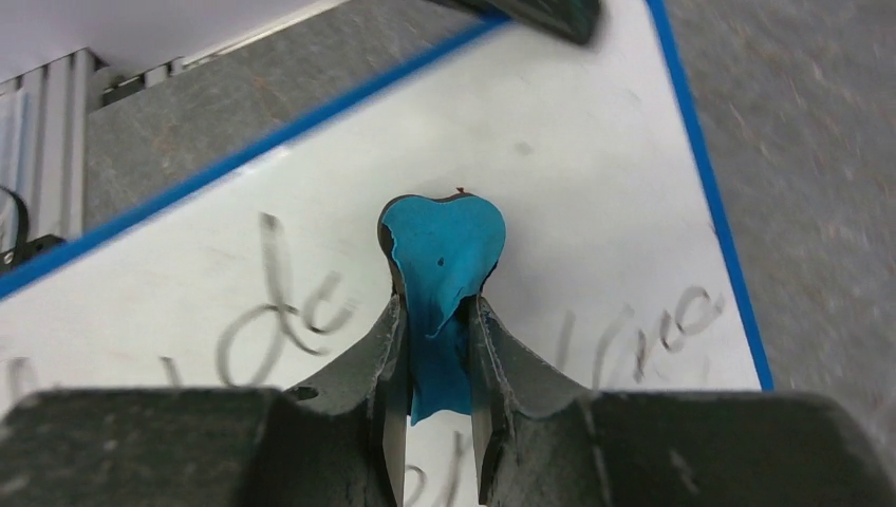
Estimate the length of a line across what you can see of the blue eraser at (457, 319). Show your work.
True size ≈ 6.3 cm
Edges: (440, 201), (471, 410)
Apparent size = √((471 - 440)² + (410 - 201)²) = 211 px
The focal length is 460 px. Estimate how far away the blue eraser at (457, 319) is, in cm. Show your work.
Distance = focal length × true size / apparent size = 460 × 6.3 / 211 = 13.7 cm
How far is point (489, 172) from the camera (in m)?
0.146
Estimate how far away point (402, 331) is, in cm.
12.0
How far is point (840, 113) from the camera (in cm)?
27.4
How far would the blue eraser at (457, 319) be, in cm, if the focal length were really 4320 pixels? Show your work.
Distance = focal length × true size / apparent size = 4320 × 6.3 / 211 = 129.0 cm
